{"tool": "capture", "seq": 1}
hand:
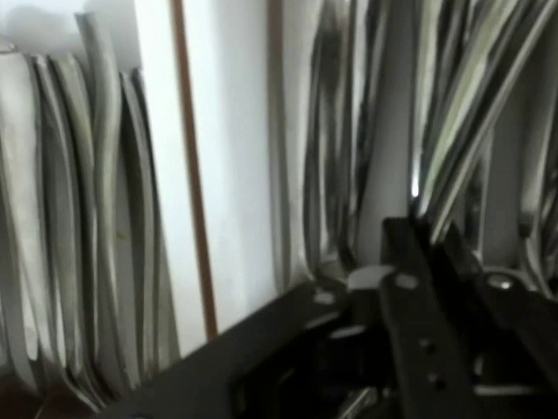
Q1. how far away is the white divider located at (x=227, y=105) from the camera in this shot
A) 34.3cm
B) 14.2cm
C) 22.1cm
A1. B)

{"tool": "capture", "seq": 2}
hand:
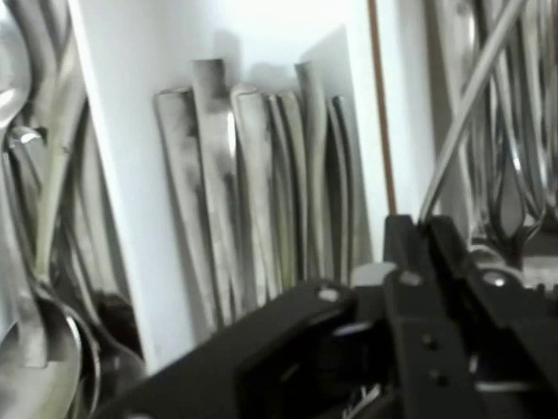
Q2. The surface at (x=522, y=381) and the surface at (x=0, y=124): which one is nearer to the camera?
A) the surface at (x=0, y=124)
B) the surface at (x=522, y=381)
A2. B)

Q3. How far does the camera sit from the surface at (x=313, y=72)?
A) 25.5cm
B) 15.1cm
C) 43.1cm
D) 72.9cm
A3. A)

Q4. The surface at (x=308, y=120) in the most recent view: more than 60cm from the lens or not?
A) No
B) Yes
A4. A)

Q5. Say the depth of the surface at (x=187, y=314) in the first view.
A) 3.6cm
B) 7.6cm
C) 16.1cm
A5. C)

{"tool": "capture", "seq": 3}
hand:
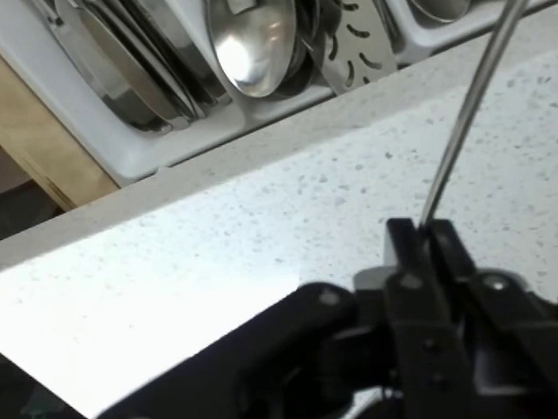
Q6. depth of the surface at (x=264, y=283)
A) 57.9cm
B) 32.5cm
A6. B)

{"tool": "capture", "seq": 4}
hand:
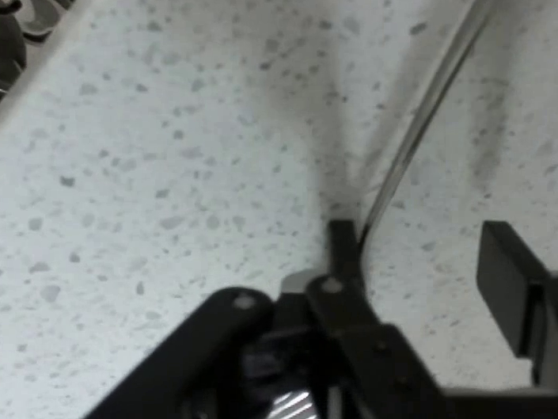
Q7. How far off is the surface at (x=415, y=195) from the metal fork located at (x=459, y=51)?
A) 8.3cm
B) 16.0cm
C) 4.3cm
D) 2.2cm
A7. C)

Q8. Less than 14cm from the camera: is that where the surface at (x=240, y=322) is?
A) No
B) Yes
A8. B)

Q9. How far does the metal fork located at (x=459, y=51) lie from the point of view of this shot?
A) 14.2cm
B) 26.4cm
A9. A)

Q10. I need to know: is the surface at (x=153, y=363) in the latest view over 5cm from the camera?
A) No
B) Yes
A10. B)

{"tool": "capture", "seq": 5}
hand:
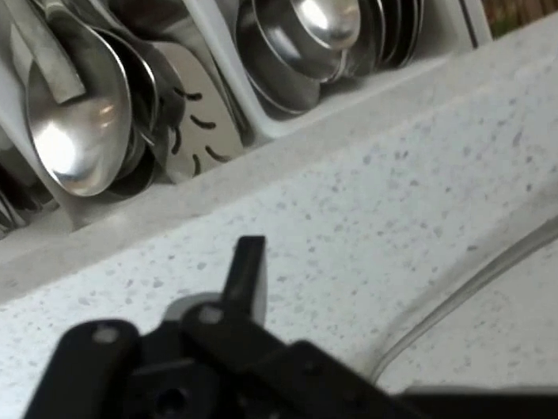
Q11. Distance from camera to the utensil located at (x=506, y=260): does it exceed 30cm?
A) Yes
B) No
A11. B)

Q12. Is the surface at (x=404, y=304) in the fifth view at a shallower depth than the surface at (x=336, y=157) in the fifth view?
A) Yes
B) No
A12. B)

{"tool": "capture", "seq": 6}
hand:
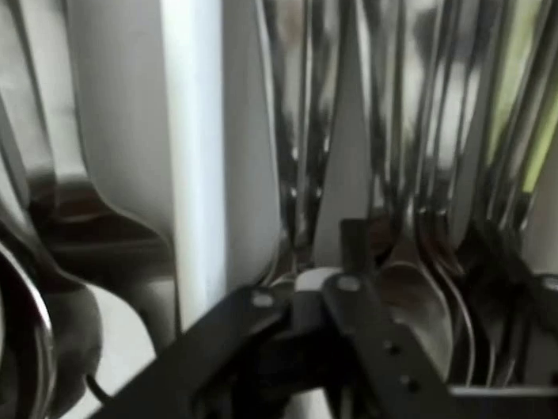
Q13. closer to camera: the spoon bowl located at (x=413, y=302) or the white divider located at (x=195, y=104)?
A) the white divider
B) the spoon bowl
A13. A)

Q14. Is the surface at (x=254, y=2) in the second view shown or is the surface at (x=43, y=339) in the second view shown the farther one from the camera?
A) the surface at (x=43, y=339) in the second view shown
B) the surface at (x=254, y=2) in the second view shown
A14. A)

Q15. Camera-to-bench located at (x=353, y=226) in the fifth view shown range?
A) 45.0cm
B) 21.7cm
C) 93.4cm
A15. B)

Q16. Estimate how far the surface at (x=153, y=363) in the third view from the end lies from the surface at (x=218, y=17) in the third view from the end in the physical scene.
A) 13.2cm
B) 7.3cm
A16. B)

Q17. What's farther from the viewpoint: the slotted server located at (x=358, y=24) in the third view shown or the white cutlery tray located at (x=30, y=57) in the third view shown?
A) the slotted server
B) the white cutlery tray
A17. B)

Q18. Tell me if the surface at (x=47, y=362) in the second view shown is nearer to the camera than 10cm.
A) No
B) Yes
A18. A)

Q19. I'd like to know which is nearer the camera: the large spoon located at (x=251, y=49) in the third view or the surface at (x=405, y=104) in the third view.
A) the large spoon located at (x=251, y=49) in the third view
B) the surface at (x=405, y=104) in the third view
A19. B)

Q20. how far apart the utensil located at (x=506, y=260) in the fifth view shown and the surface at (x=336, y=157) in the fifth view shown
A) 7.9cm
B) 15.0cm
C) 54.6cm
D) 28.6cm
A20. A)

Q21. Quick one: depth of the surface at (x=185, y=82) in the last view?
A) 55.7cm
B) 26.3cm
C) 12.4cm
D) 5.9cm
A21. C)

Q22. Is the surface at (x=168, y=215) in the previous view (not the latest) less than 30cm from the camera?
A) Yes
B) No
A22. A)

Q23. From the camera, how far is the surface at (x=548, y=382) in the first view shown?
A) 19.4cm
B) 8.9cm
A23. B)

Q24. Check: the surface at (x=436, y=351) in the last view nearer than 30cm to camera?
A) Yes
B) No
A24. A)

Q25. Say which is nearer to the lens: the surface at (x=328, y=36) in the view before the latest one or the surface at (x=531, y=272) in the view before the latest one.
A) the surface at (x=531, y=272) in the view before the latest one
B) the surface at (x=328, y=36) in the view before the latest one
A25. A)

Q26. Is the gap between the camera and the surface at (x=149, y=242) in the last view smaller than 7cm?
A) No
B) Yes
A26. A)

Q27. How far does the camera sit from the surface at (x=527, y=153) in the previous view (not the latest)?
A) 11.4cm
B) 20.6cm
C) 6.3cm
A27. B)

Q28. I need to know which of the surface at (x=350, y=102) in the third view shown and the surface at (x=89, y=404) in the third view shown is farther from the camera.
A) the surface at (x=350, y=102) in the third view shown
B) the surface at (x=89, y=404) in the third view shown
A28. B)

